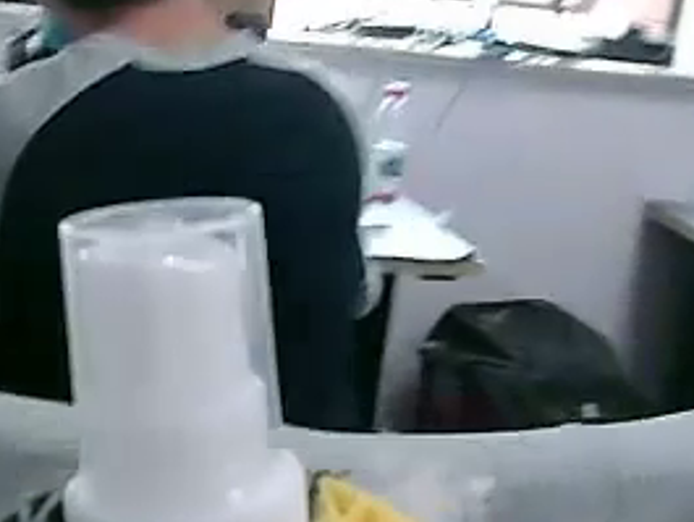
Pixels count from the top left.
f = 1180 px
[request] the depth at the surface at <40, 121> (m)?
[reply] It's about 0.86 meters away.
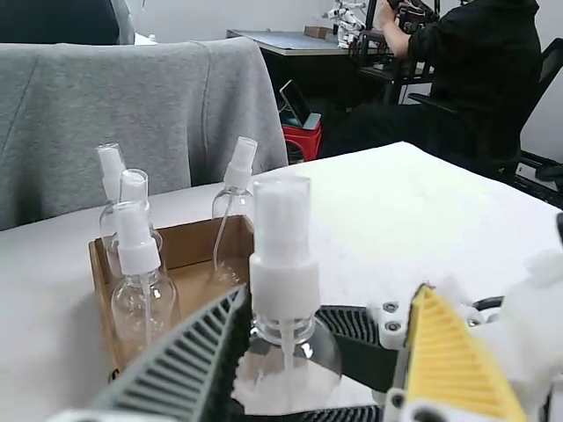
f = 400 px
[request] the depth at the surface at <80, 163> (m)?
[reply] It's about 0.45 meters away.
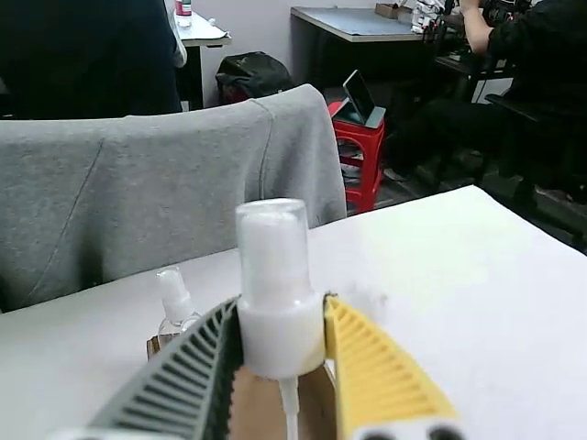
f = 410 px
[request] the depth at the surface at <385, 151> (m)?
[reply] It's about 1.84 meters away.
